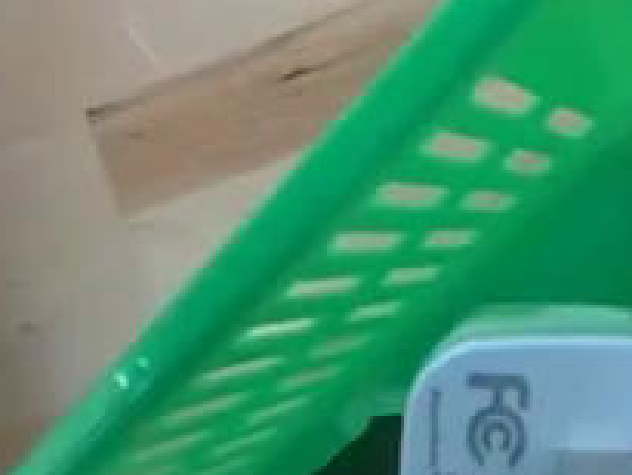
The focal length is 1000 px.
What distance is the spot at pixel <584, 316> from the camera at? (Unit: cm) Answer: Roughly 10.0 centimetres from the viewpoint.
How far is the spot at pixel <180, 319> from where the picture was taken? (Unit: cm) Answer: Roughly 10.0 centimetres from the viewpoint.
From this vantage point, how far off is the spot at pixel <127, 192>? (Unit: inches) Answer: Somewhere near 6.5 inches.
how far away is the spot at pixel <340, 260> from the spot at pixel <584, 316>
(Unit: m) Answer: roughly 0.027 metres
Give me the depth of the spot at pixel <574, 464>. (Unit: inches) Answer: 3.1 inches, roughly.
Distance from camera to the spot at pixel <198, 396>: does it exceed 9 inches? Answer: no
